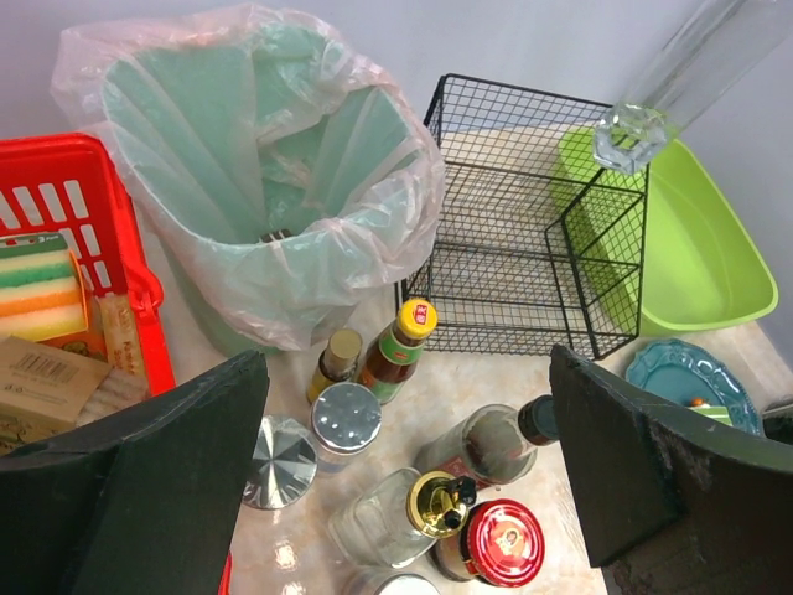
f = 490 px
Q1. To shove the sponge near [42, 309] toward the middle of the image, which side of it do you press on, left or right?
A: right B: left
A1. B

Q2. Is the sponge lost if only the right half of the frame is kept?
A: no B: yes
A2. B

Q3. Turn this photo 90° to the right: does the small bottle near [491, 449] end up below or above the silver-lidded jar near [345, 412]?
A: above B: below
A3. B

Q4. If the box drawn around the red-lidded jar near [497, 550] is expanded until it covers the silver-lidded jar near [345, 412] too, which vertical edge of the box stays where it was, the right or left one?
A: right B: left
A4. A

